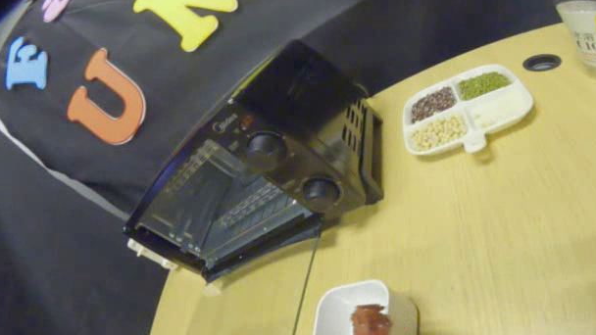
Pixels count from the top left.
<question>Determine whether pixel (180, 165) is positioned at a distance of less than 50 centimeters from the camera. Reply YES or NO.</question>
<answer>YES</answer>
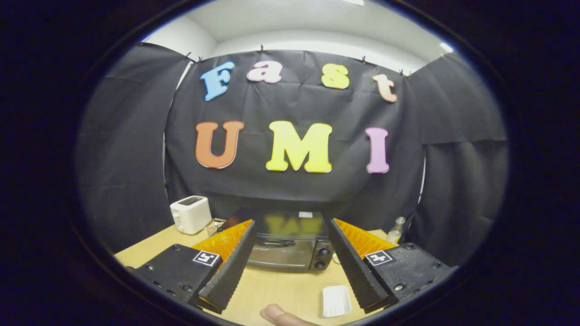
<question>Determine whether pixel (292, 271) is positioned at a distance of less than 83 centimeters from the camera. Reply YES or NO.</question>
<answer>YES</answer>
